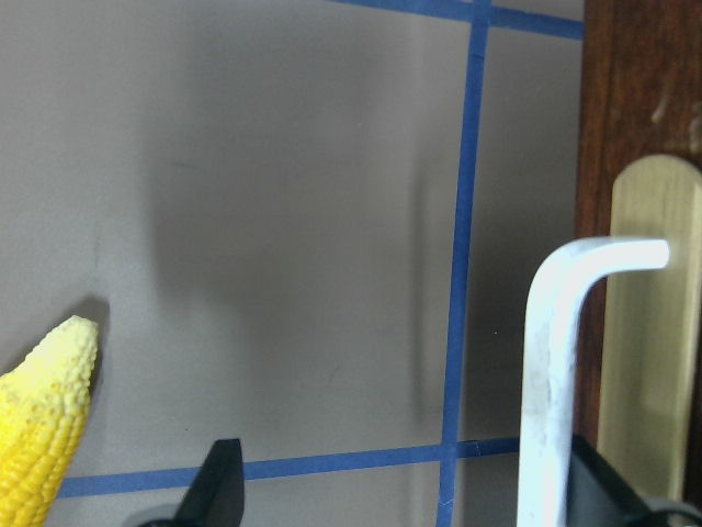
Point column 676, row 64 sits 12.6 centimeters from the camera.
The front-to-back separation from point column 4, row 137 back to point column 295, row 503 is 5.9 centimeters.
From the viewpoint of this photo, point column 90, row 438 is 24.3 centimeters away.
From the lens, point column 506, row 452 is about 30.9 centimeters away.
